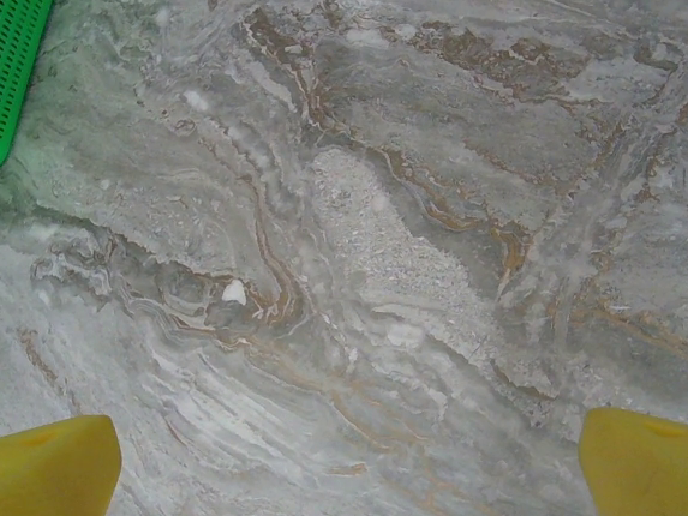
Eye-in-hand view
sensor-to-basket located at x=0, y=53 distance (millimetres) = 448
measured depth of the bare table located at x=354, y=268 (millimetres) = 323
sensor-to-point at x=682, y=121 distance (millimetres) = 272
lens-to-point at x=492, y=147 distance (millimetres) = 308
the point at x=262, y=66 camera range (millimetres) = 389
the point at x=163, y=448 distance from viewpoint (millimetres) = 344
